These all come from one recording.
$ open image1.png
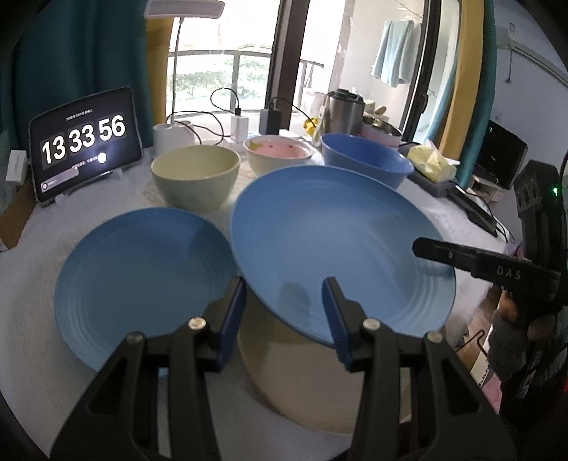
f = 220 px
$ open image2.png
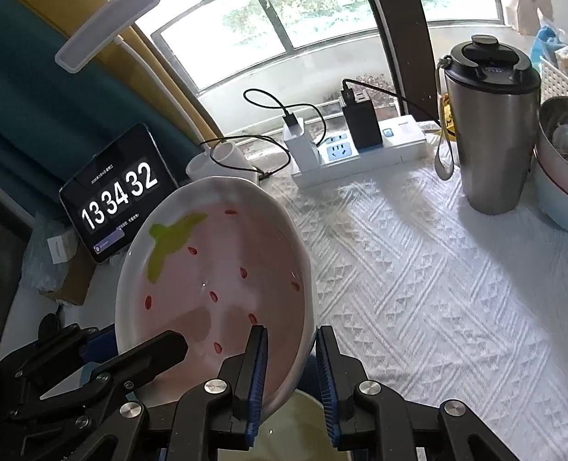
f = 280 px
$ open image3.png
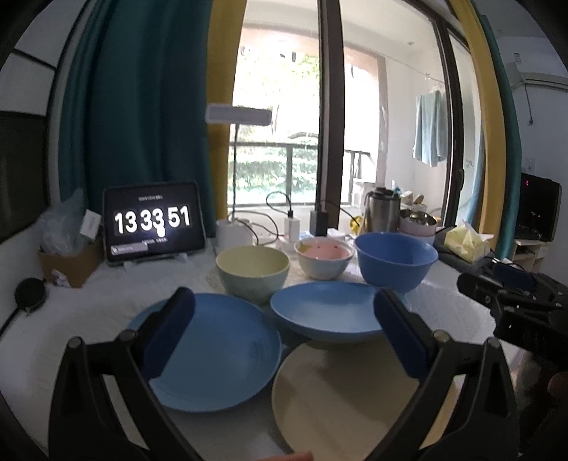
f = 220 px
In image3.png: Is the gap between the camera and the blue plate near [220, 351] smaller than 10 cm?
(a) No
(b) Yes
a
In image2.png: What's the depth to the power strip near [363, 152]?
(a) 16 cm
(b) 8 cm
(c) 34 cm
c
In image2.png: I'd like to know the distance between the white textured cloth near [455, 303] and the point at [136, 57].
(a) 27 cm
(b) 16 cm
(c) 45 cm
c
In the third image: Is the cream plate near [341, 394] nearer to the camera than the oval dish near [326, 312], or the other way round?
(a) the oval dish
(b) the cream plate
b
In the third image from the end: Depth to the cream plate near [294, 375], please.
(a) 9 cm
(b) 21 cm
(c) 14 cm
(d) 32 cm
c
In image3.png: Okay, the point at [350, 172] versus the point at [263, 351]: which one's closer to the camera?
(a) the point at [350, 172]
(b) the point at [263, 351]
b
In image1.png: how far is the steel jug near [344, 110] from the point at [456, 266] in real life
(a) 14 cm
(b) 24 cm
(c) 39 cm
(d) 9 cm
c
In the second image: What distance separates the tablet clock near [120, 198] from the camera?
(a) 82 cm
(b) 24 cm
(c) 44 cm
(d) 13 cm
c
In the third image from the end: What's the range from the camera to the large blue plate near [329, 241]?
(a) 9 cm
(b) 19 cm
b
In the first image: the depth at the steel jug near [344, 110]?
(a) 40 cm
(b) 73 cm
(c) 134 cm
a
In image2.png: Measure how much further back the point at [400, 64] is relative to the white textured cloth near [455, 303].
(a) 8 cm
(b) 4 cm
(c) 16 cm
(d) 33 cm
c
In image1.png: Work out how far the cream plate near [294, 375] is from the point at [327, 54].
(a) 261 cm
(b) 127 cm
a
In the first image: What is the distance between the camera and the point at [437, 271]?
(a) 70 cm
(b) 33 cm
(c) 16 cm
c
